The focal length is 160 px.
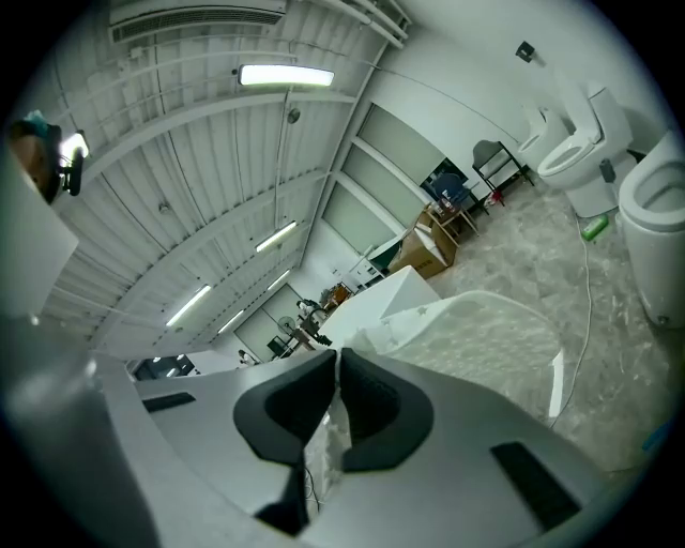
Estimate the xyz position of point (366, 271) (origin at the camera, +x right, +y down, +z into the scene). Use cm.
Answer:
(70.3, 0.1, 449.4)

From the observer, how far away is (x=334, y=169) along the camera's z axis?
3.564 meters

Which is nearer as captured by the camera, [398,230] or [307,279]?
[398,230]

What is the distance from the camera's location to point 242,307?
4.858 metres

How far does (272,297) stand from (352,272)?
3.067 metres

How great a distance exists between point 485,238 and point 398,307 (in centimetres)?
157.1

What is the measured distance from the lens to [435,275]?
1971 millimetres

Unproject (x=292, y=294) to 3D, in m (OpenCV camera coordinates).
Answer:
(-1.810, 0.879, 5.857)

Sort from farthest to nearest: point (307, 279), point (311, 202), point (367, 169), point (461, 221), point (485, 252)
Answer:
point (307, 279), point (311, 202), point (367, 169), point (461, 221), point (485, 252)

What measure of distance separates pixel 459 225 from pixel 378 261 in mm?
1848

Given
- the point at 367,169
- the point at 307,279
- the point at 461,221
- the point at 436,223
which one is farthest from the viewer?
the point at 307,279

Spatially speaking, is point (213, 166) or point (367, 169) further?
point (367, 169)

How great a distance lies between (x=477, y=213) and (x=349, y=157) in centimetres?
287.8

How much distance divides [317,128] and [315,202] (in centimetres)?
215.1

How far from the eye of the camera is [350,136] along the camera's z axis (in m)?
2.789

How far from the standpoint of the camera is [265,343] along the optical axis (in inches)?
203.19

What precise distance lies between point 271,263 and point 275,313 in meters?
1.772

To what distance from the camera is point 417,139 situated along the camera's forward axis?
7.337 ft

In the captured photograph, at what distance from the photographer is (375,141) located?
2.697 meters

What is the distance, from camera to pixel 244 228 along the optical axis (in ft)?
9.961

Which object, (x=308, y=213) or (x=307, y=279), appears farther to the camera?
(x=307, y=279)

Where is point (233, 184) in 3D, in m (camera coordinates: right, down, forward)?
(-1.639, -1.323, 2.035)

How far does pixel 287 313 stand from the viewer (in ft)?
18.396
